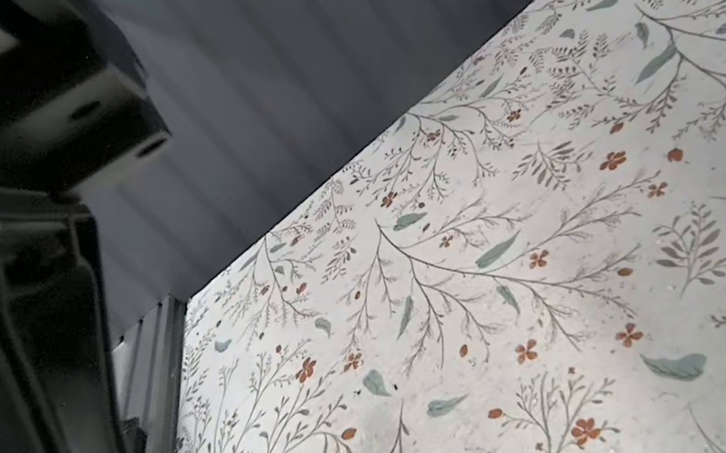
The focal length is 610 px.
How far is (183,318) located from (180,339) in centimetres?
4.4

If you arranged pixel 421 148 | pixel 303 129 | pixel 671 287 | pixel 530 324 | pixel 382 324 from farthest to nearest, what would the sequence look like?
1. pixel 303 129
2. pixel 421 148
3. pixel 382 324
4. pixel 530 324
5. pixel 671 287

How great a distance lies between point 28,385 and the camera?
0.100 metres

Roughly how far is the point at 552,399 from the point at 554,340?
1.30 inches

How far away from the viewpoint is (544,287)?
35.1 cm

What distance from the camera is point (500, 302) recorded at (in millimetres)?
367

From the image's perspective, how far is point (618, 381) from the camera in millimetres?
282

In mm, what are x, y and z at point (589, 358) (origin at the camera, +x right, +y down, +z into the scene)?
(111, 60, 301)

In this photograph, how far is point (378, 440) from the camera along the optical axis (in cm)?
35.6

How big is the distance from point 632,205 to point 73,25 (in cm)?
32.0

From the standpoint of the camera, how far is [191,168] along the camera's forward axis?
0.688 metres

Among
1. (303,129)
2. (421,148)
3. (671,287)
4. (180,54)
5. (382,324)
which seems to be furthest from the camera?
(303,129)

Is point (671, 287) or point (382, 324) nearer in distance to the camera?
point (671, 287)

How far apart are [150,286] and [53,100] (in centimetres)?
65.5

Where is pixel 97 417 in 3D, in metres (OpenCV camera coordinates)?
(-0.054, 0.036, 0.129)

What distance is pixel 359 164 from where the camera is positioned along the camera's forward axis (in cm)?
63.5

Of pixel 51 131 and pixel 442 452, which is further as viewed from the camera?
pixel 442 452

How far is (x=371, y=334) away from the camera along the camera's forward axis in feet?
1.399

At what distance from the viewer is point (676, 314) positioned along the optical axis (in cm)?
28.5

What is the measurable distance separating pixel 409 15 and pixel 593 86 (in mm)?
290

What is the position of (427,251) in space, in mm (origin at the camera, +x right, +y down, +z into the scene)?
(47, 16, 451)

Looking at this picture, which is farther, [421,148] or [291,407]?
[421,148]

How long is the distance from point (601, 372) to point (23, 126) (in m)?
0.263
